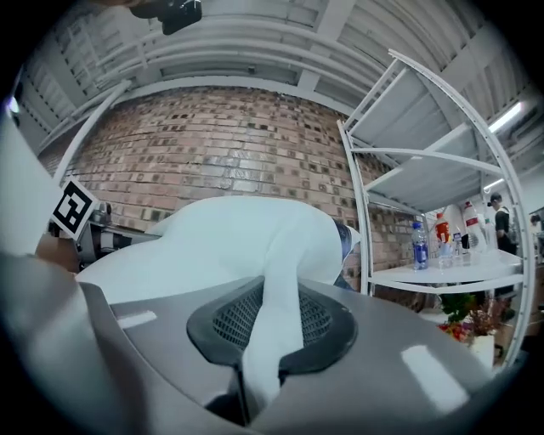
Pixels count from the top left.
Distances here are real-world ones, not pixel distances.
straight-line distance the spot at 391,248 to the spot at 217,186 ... 1.051 m
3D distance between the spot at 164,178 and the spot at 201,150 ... 0.228 m
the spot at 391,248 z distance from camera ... 0.626 m
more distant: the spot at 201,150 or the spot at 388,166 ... the spot at 388,166
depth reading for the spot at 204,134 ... 0.598 m
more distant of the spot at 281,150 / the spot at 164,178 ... the spot at 281,150
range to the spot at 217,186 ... 0.530 m
